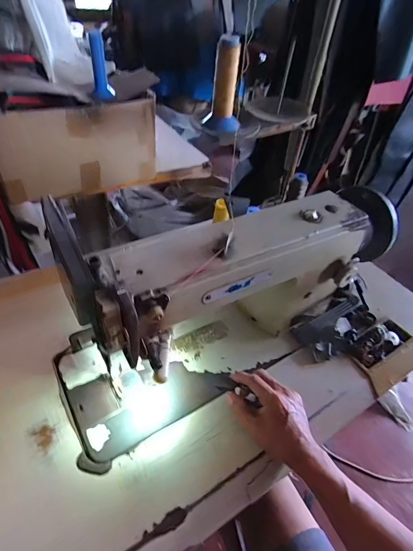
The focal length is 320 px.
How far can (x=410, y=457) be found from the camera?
121.7 cm

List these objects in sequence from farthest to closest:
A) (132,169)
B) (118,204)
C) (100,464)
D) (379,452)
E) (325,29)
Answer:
(118,204) > (379,452) > (132,169) > (325,29) > (100,464)

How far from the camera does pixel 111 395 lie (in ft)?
1.504

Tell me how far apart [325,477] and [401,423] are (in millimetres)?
1177

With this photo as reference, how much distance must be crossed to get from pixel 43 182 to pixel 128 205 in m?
0.925

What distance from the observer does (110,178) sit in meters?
0.816

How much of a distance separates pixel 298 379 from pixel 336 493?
6.58 inches

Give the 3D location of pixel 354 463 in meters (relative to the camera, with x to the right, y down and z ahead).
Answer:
(0.541, 0.688, 1.160)

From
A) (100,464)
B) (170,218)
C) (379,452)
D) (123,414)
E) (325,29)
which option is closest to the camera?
(100,464)

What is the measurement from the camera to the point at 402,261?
4.241 ft

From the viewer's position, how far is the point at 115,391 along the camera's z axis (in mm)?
462

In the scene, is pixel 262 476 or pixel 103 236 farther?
pixel 103 236

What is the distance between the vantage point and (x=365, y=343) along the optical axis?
0.561 metres

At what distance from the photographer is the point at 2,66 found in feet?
2.518

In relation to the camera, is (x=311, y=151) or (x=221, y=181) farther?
(x=221, y=181)

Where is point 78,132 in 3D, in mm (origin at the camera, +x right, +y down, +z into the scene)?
(-283, -317, 704)

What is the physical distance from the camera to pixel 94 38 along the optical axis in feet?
2.361

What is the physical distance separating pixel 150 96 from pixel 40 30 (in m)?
0.319

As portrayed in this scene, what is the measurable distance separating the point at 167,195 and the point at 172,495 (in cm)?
147.6

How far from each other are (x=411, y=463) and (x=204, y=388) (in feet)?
3.948

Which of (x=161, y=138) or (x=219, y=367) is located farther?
(x=161, y=138)

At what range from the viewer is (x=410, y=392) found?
1389 millimetres

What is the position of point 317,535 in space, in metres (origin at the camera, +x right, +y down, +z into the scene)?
(0.179, 0.416, 0.508)
